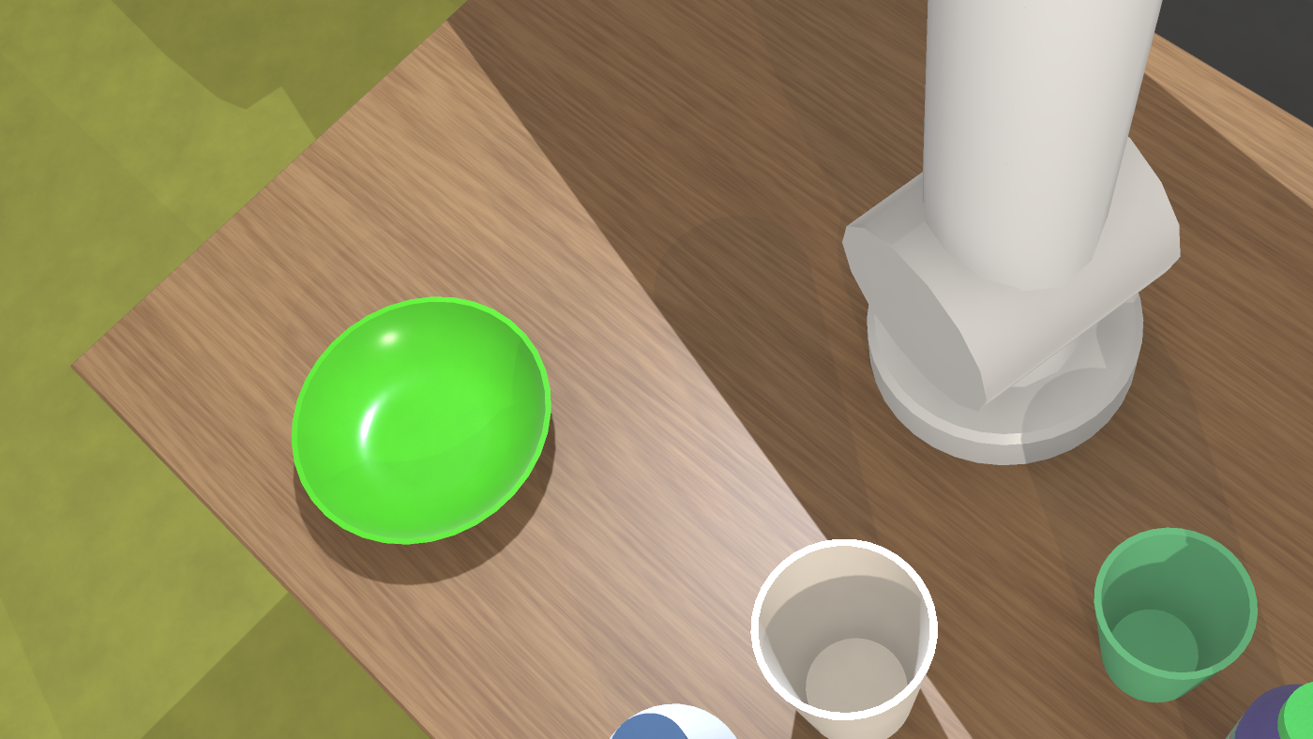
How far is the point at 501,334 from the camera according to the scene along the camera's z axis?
33.52 inches

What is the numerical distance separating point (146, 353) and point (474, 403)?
0.20m

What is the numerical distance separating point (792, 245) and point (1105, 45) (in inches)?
14.17

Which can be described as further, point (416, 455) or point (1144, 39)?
point (416, 455)

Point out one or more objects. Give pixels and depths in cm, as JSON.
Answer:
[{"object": "cup", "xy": [1171, 612], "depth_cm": 75.1}]

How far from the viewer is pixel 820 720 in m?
0.67

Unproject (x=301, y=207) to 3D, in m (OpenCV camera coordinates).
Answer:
(-0.207, -0.094, 0.935)

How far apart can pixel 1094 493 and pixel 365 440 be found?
37.8cm

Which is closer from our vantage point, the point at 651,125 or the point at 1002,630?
the point at 1002,630

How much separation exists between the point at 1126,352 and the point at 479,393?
0.33m

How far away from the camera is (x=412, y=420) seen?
0.86m

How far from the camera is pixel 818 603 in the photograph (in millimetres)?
729

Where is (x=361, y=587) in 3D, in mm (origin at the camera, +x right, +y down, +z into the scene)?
(-152, 113, 830)

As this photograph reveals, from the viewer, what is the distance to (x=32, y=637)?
1640 millimetres

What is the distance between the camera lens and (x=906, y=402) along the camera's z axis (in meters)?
0.79

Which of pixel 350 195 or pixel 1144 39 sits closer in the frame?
pixel 1144 39

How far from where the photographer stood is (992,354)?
68.8cm

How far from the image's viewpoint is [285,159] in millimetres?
1839
